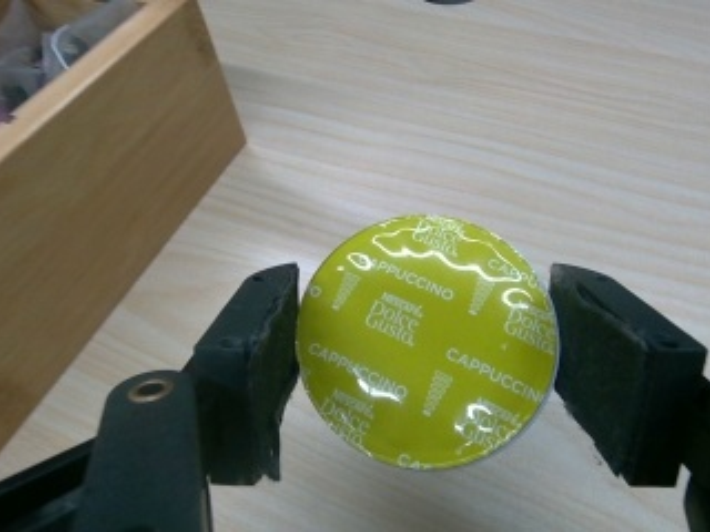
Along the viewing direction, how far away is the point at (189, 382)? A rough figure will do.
7 centimetres
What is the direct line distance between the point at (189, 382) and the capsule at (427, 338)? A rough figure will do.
4 centimetres
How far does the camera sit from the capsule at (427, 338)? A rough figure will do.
8 centimetres
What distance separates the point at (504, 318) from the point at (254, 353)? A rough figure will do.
4 centimetres
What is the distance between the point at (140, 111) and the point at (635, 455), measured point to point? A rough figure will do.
18 centimetres
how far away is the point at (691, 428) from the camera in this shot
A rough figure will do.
7 centimetres
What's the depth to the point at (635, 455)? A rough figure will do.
7 centimetres
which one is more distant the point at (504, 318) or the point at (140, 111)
The point at (140, 111)
